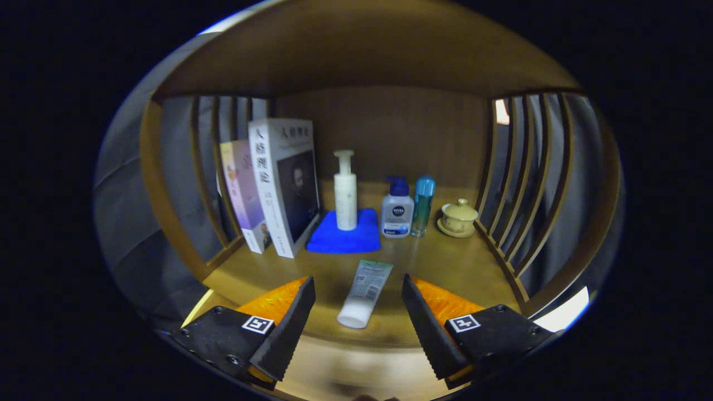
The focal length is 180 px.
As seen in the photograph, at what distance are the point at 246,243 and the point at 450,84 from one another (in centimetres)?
57.1

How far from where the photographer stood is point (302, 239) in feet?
1.114

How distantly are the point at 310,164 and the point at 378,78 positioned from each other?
25.1 cm

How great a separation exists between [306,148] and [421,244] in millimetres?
314

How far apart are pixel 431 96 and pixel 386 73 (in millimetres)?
124

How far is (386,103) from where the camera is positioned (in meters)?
0.338

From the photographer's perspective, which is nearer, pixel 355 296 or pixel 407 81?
pixel 355 296

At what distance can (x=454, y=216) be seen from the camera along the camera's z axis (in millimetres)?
328

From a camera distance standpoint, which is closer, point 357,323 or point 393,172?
point 357,323

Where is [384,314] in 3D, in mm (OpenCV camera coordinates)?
(36, 172, 192)

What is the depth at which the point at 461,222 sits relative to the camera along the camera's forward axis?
0.323 metres

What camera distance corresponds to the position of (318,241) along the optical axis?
0.321m

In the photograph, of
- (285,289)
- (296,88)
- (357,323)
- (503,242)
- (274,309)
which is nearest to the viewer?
(274,309)

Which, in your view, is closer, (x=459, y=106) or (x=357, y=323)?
(x=357, y=323)

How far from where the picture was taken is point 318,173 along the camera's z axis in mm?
430

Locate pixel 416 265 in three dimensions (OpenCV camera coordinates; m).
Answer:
(0.101, 0.126, 0.281)

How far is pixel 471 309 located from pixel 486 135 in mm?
417

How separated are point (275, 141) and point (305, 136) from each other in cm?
10.7

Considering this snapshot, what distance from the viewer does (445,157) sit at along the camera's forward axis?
0.365m

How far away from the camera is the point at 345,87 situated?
33.5 centimetres

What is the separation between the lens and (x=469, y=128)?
322 mm

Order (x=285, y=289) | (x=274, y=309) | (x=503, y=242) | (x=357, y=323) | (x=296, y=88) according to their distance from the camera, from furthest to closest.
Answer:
(x=296, y=88)
(x=503, y=242)
(x=357, y=323)
(x=285, y=289)
(x=274, y=309)

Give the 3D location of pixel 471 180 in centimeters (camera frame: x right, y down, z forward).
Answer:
(27.2, -5.7, 37.1)
